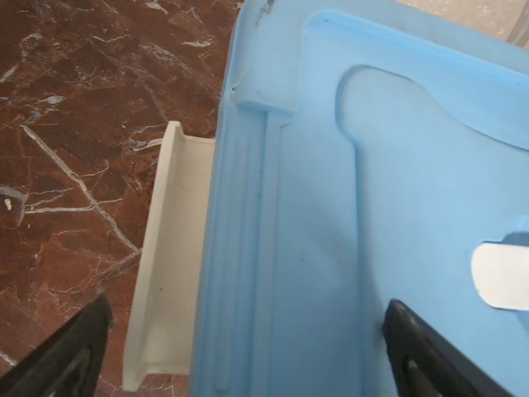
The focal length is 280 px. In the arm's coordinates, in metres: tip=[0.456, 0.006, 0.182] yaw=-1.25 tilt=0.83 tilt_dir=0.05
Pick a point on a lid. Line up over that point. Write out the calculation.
Lid: at (410, 167)
Spot straight below the gripper: (242, 320)
Error right in the picture ≈ 0.072 m
Error up in the picture ≈ 0.052 m
Picture right, in the arm's axes = (cos(yaw), sin(yaw)) = (cos(-1.25), sin(-1.25)) = (0.315, -0.949)
Picture up, in the arm's axes = (-sin(yaw), cos(yaw)) = (0.949, 0.315)
Move = error right × picture right + error up × picture up = 0.072 × (0.315, -0.949) + 0.052 × (0.949, 0.315) = (0.072, -0.052) m
New position = tip + move = (0.456, 0.006) + (0.072, -0.052) = (0.528, -0.046) m
Distance to move = √(0.072² + (-0.052)²) = 0.089 m
Lined up before the move (within 0.02 m)? 0.089 ≥ 0.02, so no
